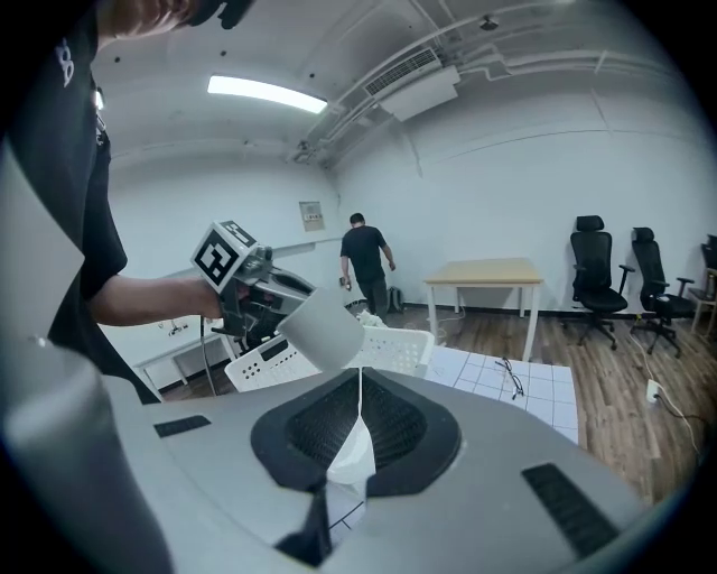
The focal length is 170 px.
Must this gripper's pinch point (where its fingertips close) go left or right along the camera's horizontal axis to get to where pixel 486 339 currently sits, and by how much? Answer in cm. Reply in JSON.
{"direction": "right", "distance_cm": 139.1}

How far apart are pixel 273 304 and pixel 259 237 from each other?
8.951 feet

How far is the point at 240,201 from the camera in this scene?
2.118 meters

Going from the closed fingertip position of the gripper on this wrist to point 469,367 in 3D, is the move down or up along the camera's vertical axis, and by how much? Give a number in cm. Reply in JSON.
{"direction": "down", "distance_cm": 18.3}

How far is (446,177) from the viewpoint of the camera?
1898 millimetres

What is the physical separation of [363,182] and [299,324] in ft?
10.666

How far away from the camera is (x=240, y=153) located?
198.0 cm

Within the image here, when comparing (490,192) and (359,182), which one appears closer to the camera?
(490,192)

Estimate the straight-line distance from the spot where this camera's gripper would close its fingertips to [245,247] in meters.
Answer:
0.184

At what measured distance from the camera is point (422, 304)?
2725 mm

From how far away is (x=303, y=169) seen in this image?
278.1 centimetres

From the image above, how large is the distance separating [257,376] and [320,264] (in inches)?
117.23

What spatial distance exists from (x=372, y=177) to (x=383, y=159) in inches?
14.14

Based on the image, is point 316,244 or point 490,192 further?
point 316,244

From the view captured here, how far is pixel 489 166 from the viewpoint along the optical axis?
1.498m

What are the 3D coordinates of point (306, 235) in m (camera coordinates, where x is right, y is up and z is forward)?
(-0.959, 0.914, 2.937)

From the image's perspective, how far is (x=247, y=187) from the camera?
7.085 ft

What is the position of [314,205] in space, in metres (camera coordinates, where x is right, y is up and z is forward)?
(-0.858, 1.537, 3.001)

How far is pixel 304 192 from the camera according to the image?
284.4cm

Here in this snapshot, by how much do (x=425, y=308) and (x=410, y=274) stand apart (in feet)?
2.057

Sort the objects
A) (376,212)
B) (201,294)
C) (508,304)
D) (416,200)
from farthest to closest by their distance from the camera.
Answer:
(376,212)
(416,200)
(508,304)
(201,294)

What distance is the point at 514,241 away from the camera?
157.9 centimetres

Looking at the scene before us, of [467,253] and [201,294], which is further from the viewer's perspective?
[467,253]

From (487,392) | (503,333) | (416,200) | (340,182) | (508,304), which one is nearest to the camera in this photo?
(487,392)

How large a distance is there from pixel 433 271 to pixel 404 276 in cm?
50.2

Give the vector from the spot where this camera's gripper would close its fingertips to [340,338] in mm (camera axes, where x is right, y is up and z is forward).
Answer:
(-15, -7, 85)

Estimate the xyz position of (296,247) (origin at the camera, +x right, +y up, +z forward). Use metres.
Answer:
(-1.115, 0.694, 2.864)
